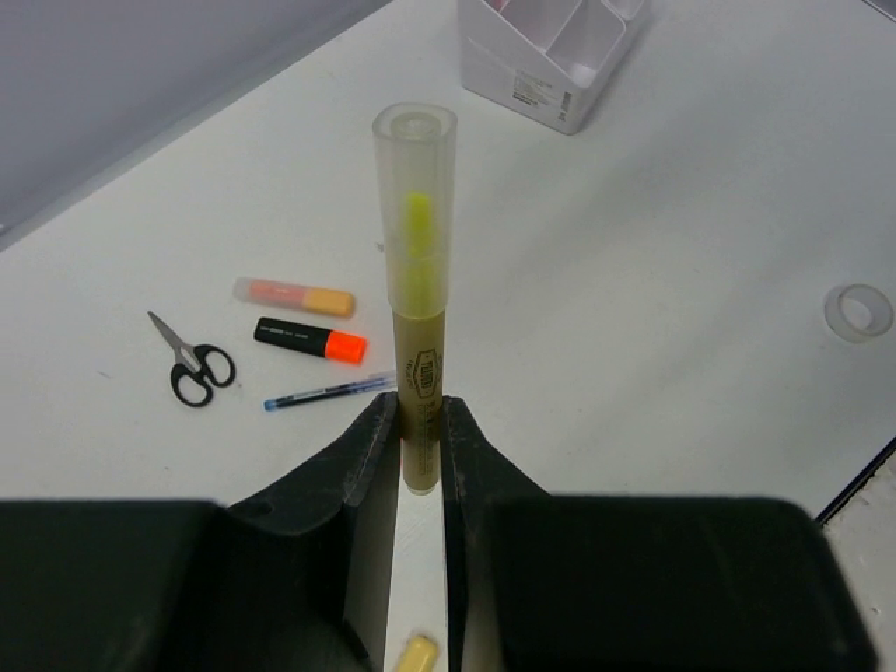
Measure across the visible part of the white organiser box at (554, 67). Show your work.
Actual size ~ 15.6 cm
Edges: (461, 67), (613, 67)
Size in pixels = 613 - 461 = 152 px
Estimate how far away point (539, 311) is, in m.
0.521
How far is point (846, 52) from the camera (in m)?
0.601
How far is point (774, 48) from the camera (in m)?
0.607
